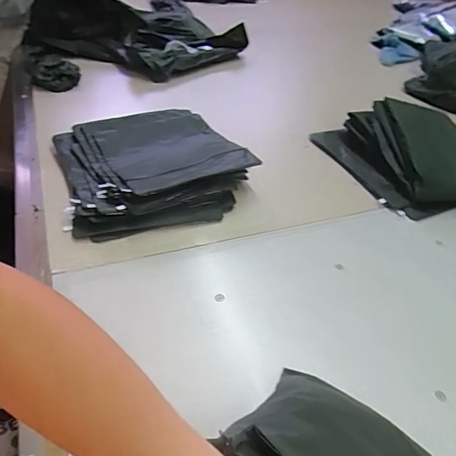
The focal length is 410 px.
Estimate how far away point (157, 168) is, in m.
0.842
